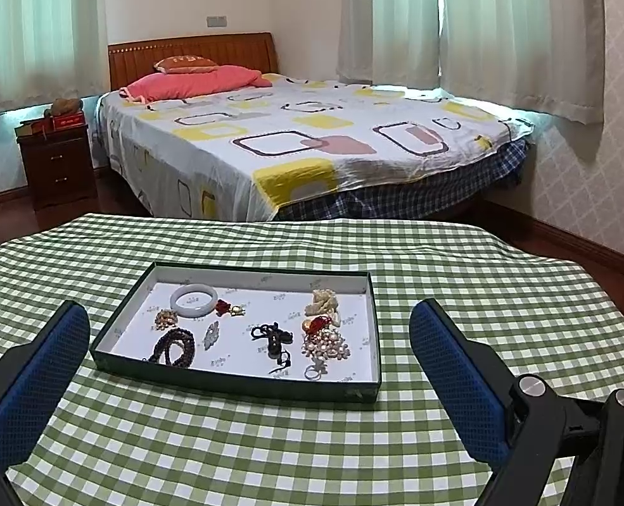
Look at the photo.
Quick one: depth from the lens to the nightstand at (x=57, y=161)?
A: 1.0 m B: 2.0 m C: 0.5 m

B

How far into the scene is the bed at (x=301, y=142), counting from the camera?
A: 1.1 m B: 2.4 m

A

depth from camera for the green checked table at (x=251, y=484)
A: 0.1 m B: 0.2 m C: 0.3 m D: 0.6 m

C

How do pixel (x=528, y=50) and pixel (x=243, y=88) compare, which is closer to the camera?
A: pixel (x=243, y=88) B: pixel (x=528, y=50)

B

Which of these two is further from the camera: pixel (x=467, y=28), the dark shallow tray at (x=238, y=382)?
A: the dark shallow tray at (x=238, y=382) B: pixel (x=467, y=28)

B

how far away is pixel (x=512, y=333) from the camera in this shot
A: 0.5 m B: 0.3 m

A

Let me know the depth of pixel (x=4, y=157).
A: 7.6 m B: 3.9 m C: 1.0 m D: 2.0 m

D

